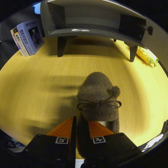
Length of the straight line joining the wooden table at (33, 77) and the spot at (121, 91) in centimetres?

29.3 cm

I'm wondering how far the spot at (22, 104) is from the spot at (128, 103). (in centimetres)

Around 31.9 cm.

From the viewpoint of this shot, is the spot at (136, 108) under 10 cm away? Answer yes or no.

No.

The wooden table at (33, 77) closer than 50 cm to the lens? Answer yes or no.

Yes.

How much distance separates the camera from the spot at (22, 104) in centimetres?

Its depth is about 16.9 cm.

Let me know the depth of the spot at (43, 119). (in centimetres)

Roughly 15.8 cm from the viewpoint.

